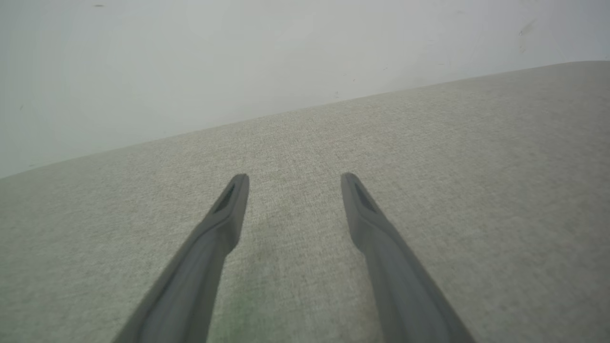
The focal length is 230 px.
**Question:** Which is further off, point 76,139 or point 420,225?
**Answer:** Point 76,139

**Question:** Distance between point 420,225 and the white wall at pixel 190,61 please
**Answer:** 442 mm

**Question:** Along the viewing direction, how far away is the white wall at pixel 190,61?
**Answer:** 405 mm

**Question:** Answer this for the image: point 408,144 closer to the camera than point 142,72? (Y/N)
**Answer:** Y

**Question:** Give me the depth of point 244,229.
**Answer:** 131 mm

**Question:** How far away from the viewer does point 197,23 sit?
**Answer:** 378 mm

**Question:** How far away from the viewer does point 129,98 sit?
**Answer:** 413 mm

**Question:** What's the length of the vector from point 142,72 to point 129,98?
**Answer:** 57 mm

